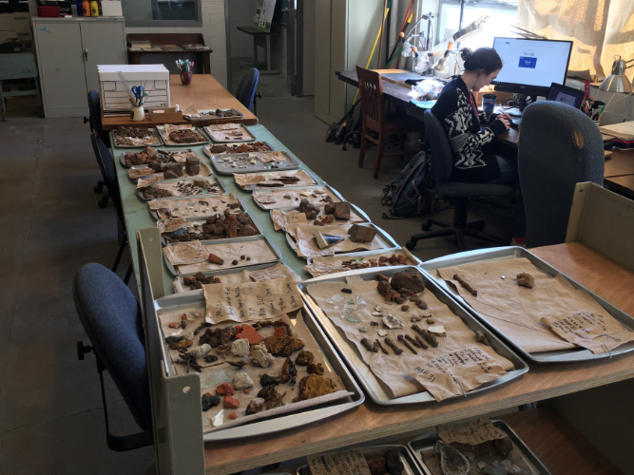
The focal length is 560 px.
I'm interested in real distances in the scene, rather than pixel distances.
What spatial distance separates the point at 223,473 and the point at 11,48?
23.5ft

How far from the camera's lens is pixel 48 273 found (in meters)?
3.36

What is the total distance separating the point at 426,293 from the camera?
1486 millimetres

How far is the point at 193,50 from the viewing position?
274 inches

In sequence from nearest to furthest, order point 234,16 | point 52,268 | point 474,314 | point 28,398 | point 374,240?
point 474,314 → point 374,240 → point 28,398 → point 52,268 → point 234,16

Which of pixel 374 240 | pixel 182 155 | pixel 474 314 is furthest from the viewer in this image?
pixel 182 155

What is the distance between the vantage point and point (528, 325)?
4.36 feet

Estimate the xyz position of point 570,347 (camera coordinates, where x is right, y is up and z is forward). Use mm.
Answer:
(567, -245, 1238)

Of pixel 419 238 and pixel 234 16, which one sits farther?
pixel 234 16

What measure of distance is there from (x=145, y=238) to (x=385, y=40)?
5.22 metres

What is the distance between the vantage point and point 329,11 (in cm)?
617

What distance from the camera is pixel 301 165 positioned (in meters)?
2.74

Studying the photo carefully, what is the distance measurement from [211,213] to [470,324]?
3.83 ft

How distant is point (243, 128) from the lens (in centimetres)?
334

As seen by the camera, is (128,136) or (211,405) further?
(128,136)

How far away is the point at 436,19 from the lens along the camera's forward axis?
5.40 metres

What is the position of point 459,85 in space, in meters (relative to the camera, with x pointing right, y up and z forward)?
(0.84, 0.89, 3.28)

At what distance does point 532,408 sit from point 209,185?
5.08ft

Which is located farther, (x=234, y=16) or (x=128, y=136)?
(x=234, y=16)

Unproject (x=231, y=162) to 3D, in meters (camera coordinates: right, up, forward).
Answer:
(-0.41, 0.36, 2.72)

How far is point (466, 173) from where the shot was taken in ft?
10.9

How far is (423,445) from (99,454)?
4.15 ft

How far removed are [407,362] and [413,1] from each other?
16.7ft
